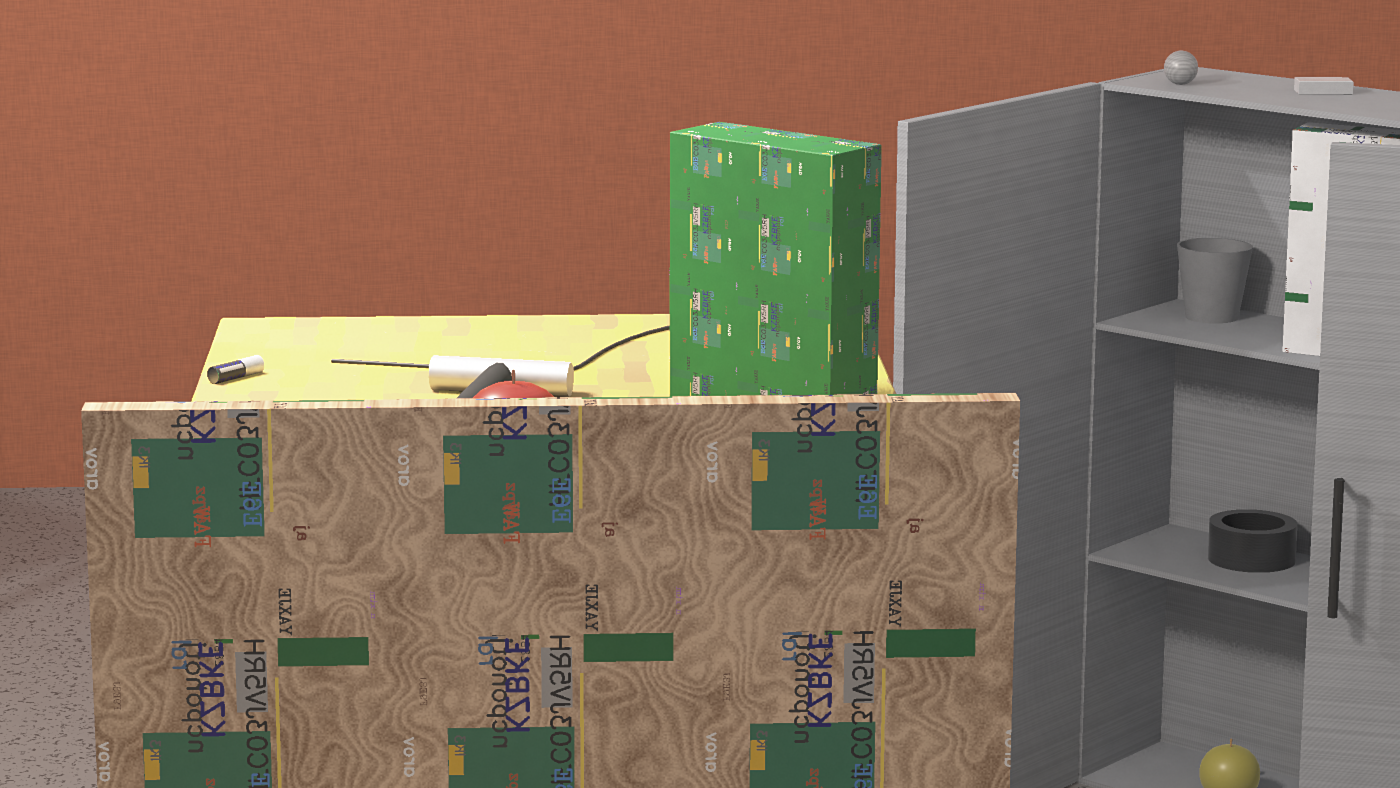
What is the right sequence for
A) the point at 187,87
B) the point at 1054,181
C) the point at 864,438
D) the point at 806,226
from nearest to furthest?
the point at 864,438 < the point at 806,226 < the point at 1054,181 < the point at 187,87

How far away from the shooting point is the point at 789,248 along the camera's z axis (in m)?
2.558

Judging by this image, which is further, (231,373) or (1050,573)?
(1050,573)

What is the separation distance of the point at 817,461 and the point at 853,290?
0.482 meters

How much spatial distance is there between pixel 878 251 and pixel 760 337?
0.110 m

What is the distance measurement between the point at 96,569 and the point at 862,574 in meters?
0.469

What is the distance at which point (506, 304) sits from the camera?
549.0 centimetres

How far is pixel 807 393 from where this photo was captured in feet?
8.442

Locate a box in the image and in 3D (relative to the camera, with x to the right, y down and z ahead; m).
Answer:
(773, 262), at (0.055, -0.099, 2.570)

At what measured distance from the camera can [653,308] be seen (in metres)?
5.509

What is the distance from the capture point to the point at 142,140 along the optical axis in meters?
5.384

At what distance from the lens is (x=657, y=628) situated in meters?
2.118

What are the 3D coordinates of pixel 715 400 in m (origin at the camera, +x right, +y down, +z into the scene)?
(0.009, 0.004, 2.093)

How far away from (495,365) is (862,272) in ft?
0.992

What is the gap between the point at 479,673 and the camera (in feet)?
6.951

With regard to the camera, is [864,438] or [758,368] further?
[758,368]

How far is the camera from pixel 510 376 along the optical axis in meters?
2.656

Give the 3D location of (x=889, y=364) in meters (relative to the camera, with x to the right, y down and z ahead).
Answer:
(0.307, -0.048, 5.559)
